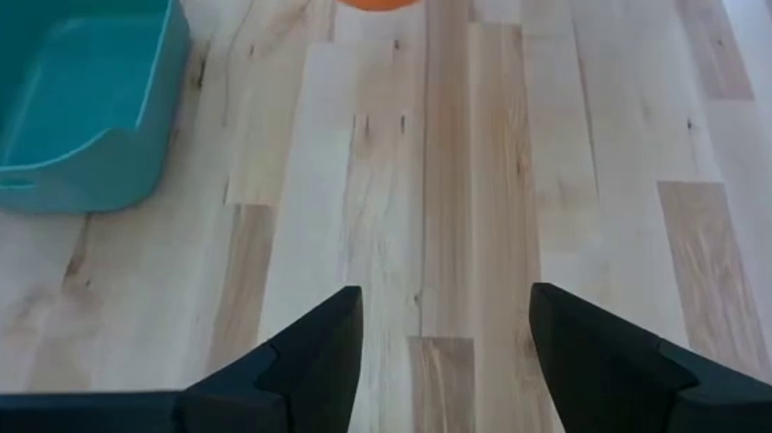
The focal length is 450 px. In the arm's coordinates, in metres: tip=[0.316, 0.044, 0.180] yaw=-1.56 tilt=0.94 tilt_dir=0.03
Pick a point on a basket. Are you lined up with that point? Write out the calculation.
Basket: pixel (54, 98)
Spot straight below the gripper: (431, 429)
Gap right in the picture: about -0.283 m
Gap up in the picture: about 0.226 m
Picture right, in the arm's axes = (cos(yaw), sin(yaw)) = (cos(-1.56), sin(-1.56)) = (0.011, -1.000)
Picture up, in the arm's axes = (-sin(yaw), cos(yaw)) = (1.000, 0.011)
Move = gap right * picture right + gap up * picture up = -0.283 * (0.011, -1.000) + 0.226 * (1.000, 0.011) = (0.223, 0.285) m
Target = tip + move = (0.316, 0.044) + (0.223, 0.285) = (0.539, 0.329) m
Distance to move = sqrt(0.223^2 + 0.285^2) = 0.362 m
Lined up (within 0.02 m)? 0.362 >= 0.02, so no
